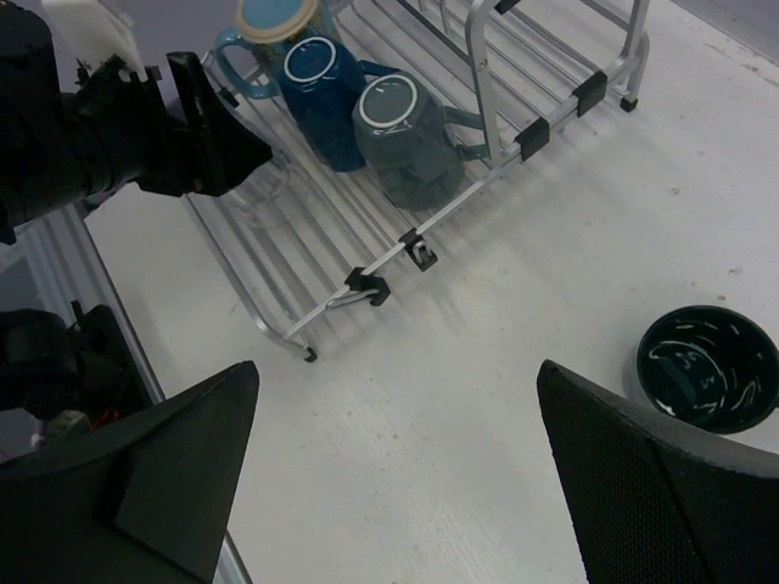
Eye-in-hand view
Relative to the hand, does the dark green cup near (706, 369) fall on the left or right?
right

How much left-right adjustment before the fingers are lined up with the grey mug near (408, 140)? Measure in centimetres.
0.8 right

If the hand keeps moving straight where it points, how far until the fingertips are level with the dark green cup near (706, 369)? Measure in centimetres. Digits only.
12.2

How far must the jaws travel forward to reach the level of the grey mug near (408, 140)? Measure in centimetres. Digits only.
24.5

